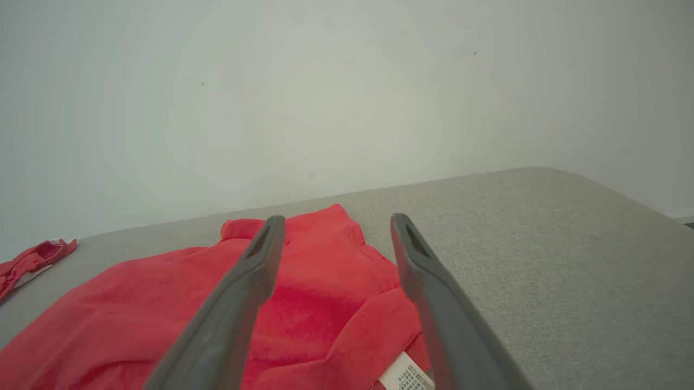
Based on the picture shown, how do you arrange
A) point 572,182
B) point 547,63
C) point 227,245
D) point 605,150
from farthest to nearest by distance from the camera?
point 605,150 > point 547,63 > point 572,182 > point 227,245

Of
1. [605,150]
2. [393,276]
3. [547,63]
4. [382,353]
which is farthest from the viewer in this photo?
[605,150]

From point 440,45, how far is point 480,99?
14.2cm

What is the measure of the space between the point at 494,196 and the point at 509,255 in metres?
0.144

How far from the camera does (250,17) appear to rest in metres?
0.517

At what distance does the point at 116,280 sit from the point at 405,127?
56.9 centimetres

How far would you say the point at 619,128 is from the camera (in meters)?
0.584

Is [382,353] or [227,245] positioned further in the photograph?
[227,245]

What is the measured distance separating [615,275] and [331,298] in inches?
9.96

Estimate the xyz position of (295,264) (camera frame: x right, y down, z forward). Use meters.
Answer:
(-0.056, 0.050, 0.273)

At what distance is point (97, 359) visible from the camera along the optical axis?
0.621 feet

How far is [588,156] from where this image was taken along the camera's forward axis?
614 mm

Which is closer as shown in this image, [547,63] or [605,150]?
[547,63]

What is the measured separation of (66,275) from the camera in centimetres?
38.3

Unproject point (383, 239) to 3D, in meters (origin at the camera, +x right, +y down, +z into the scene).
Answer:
(0.042, 0.028, 0.323)

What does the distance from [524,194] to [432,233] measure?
0.565ft

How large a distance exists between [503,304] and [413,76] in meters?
0.502

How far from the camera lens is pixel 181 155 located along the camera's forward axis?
0.643 m

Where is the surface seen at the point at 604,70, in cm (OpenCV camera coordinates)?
(54.3, -31.1, 53.4)

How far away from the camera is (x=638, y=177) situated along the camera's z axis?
63.0cm

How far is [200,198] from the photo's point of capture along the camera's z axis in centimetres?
69.2

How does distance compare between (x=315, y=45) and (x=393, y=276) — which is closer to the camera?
(x=393, y=276)

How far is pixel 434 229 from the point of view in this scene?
12.78 inches
